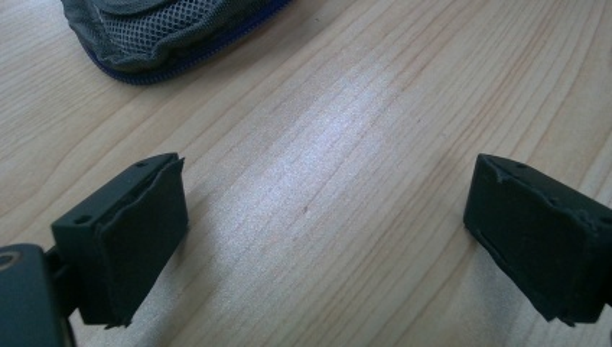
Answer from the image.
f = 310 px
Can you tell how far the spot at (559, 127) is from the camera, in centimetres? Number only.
11
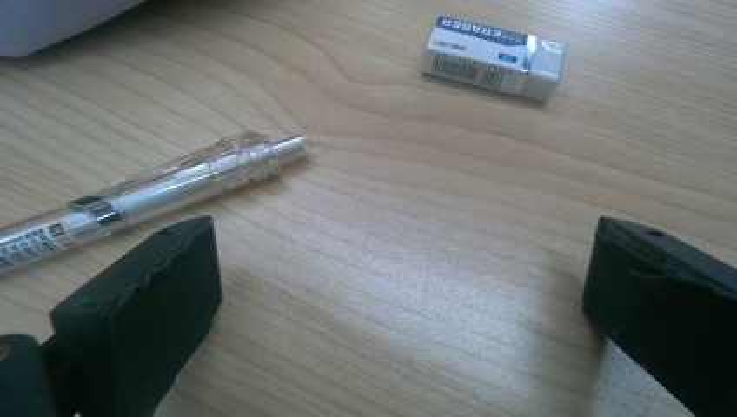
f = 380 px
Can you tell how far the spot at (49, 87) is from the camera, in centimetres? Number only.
13
